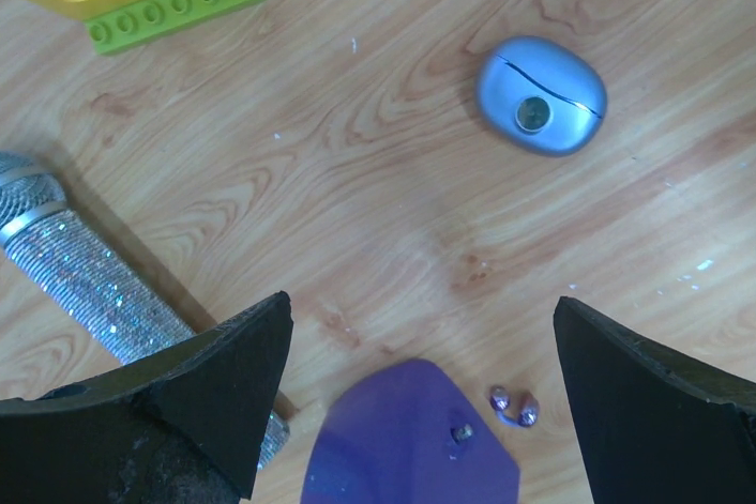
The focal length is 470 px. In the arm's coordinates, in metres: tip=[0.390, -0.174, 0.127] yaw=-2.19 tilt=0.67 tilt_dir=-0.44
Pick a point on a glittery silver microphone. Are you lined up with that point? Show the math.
Glittery silver microphone: pixel (19, 217)
Spot straight below the gripper: (451, 235)
Error right in the picture ≈ -0.223 m
Error up in the picture ≈ 0.011 m
Picture right, in the arm's axes = (cos(yaw), sin(yaw)) = (cos(-2.19), sin(-2.19)) = (-0.580, -0.814)
Picture up, in the arm's axes = (-sin(yaw), cos(yaw)) = (0.814, -0.580)
Move = error right · picture right + error up · picture up = -0.223 · (-0.580, -0.814) + 0.011 · (0.814, -0.580) = (0.138, 0.175) m
Goal = tip + move = (0.390, -0.174) + (0.138, 0.175) = (0.528, 0.001) m
Distance to move = √(0.138² + 0.175²) = 0.223 m
Lined up (within 0.02 m)? 0.223 ≥ 0.02, so no
